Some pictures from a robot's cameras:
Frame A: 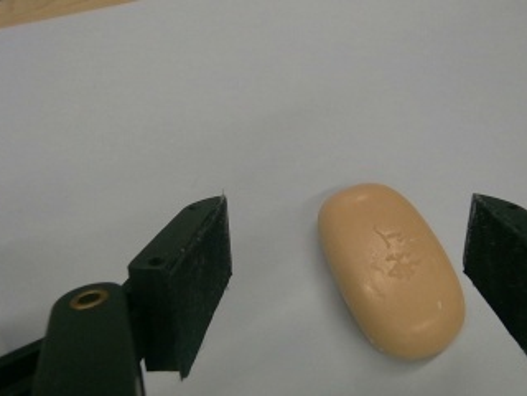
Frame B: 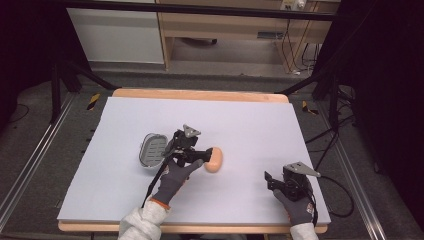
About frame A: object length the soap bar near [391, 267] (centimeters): 9.0
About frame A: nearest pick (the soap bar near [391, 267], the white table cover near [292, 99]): soap bar
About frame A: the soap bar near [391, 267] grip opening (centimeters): 5.7
